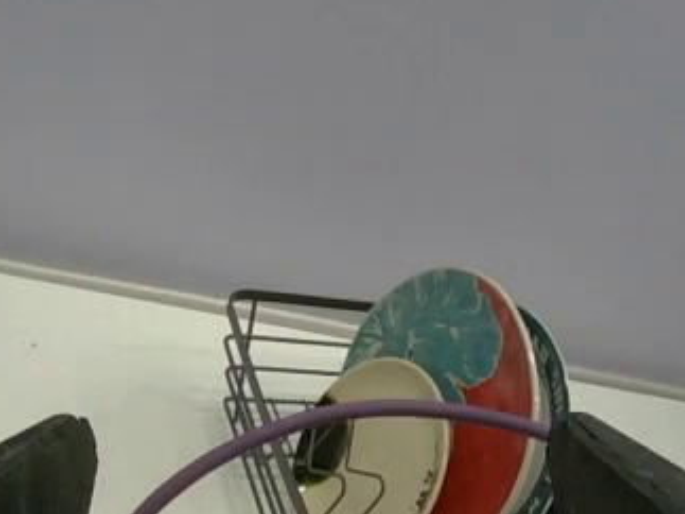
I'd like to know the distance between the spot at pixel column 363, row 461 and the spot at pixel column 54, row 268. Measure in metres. 0.367 metres
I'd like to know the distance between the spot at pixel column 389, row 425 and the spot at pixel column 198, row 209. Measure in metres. 0.304 metres
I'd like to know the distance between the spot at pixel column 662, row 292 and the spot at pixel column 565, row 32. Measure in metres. 0.341 metres
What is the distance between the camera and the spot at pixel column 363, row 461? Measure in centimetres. 57.7 centimetres
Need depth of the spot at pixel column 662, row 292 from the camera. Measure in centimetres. 92.5 centimetres
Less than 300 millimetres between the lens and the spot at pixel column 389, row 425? no
